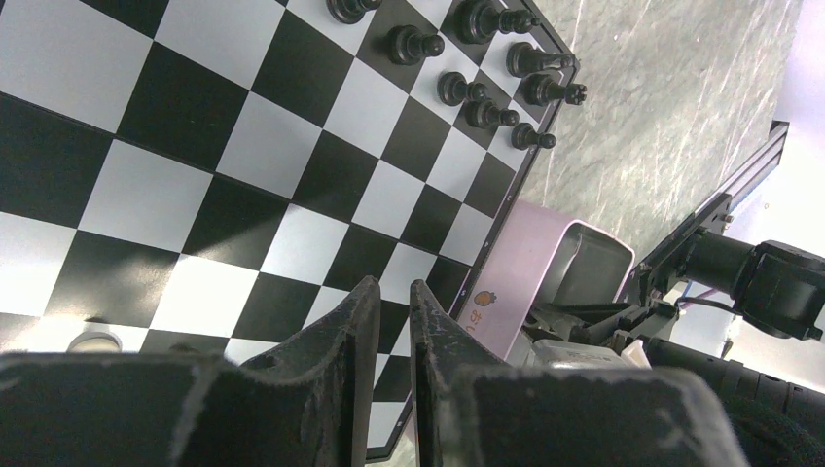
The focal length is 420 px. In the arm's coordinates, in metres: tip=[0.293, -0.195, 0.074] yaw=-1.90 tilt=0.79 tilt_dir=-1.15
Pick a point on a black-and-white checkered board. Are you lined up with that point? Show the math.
Black-and-white checkered board: at (292, 165)
Where the gripper would land if it went straight down: (327, 238)
Error right in the image ≈ -0.013 m
Error up in the image ≈ 0.036 m
Image right, in the arm's axes = (cos(yaw), sin(yaw)) = (cos(-1.90), sin(-1.90)) = (-0.323, -0.946)
Image up, in the arm's axes = (-sin(yaw), cos(yaw)) = (0.946, -0.323)
Move = error right × image right + error up × image up = -0.013 × (-0.323, -0.946) + 0.036 × (0.946, -0.323) = (0.038, 0.001) m
Goal = tip + move = (0.293, -0.195) + (0.038, 0.001) = (0.331, -0.194) m
Length of the move = √(0.038² + 0.001²) = 0.038 m
Lined up (within 0.02 m)? 0.038 ≥ 0.02, so no
